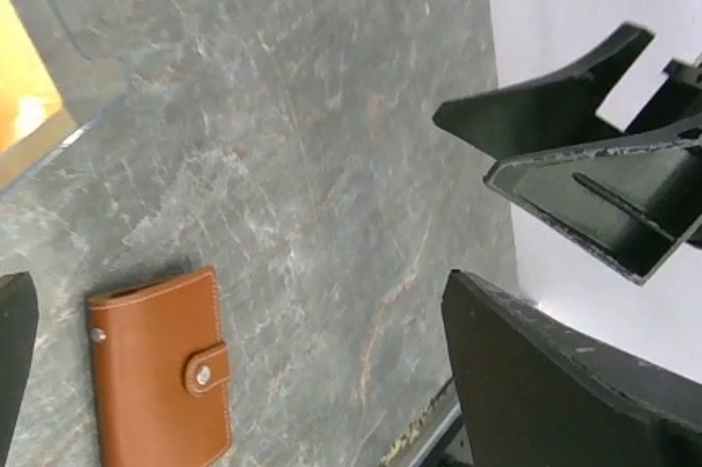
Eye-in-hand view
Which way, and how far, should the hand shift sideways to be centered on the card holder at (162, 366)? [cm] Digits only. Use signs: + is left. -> +4.0
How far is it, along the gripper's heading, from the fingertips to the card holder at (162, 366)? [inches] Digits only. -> 3.0
